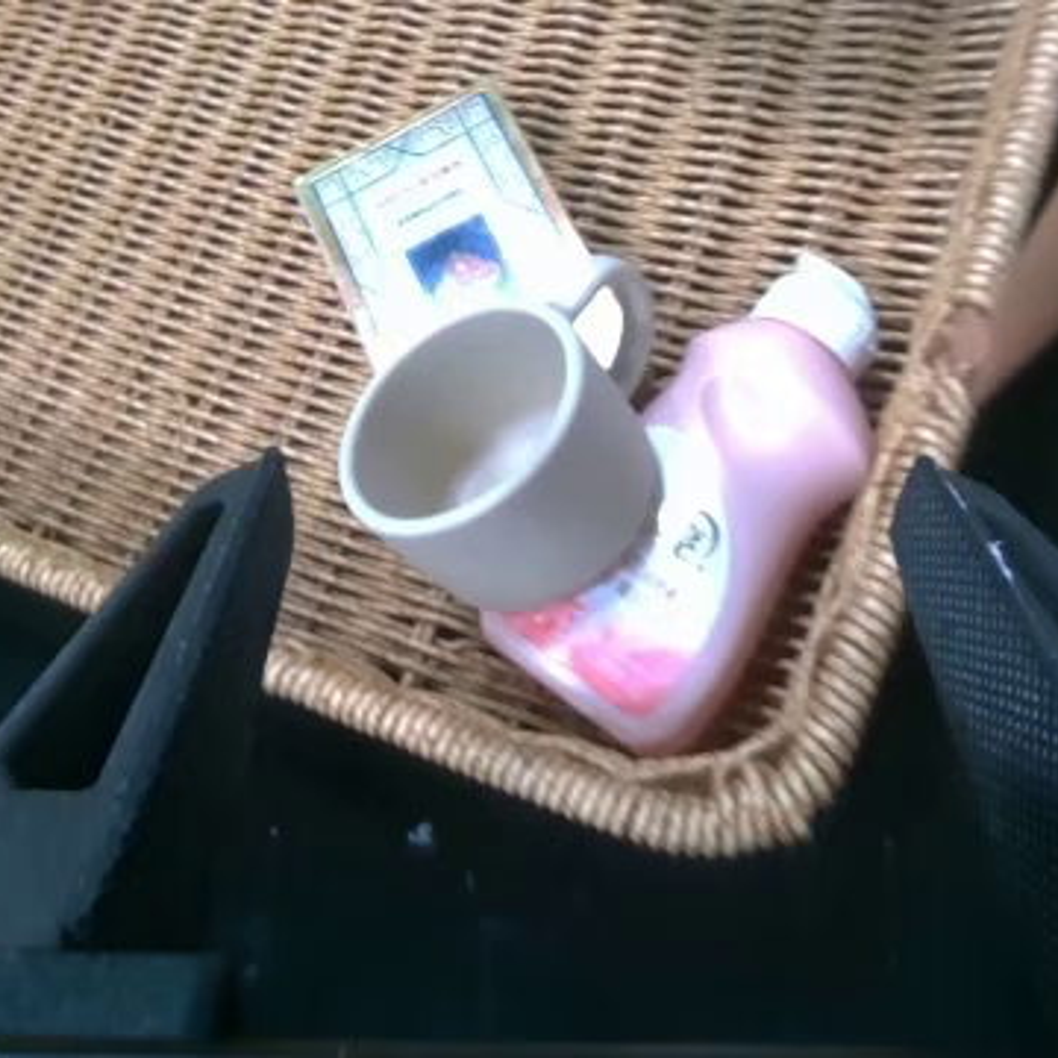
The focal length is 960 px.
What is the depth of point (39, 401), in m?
0.277
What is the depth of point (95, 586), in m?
0.187
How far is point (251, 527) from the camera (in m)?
0.107
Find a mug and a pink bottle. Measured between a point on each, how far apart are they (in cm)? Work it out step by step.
Mug: at (521, 474), depth ≈ 16.7 cm
Pink bottle: at (639, 648), depth ≈ 18.4 cm
Offset across the image ≈ 3.9 cm
Depth offset = 18.4 - 16.7 = 1.7 cm
Distance = sqrt(offset across the image^2 + depth offset^2) = sqrt(3.9^2 + 1.7^2) = 4.3 cm
